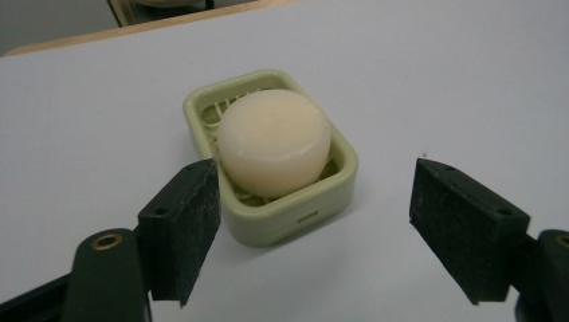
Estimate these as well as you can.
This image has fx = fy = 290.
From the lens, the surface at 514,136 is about twenty-three centimetres away.
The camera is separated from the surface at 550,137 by twenty-two centimetres.
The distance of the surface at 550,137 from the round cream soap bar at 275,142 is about twenty-two centimetres.
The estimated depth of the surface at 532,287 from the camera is six centimetres.
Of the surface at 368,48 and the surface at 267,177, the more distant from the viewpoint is the surface at 368,48.
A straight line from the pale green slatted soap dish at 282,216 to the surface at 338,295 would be five centimetres long.
